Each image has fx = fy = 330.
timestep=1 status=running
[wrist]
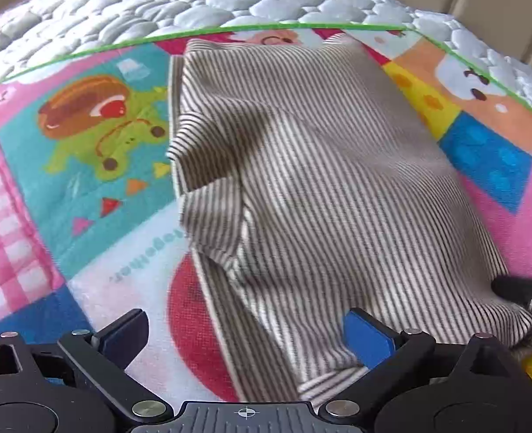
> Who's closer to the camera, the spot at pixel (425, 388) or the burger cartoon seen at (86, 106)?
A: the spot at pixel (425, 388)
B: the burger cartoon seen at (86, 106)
A
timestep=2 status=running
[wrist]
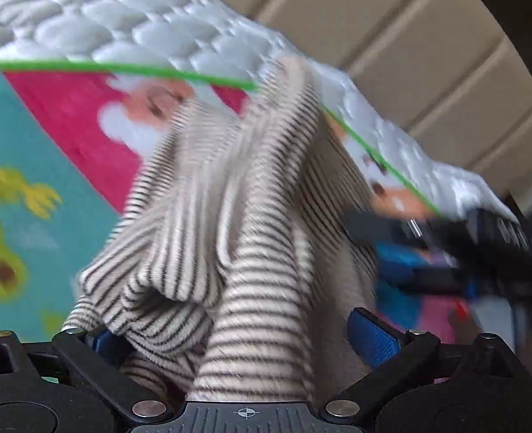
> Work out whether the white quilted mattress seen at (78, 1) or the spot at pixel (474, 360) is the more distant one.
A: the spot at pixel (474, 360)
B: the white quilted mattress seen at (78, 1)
B
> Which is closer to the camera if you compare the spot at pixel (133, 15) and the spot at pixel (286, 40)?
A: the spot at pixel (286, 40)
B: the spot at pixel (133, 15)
B
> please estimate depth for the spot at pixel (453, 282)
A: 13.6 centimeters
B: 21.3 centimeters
B
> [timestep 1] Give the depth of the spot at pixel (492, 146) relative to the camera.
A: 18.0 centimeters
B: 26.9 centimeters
B
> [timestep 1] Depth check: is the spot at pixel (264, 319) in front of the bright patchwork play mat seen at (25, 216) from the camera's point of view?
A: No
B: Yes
B
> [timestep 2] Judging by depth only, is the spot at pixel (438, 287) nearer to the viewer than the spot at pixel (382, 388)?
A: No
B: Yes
A
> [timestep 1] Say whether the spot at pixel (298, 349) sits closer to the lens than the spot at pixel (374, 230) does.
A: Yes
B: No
A
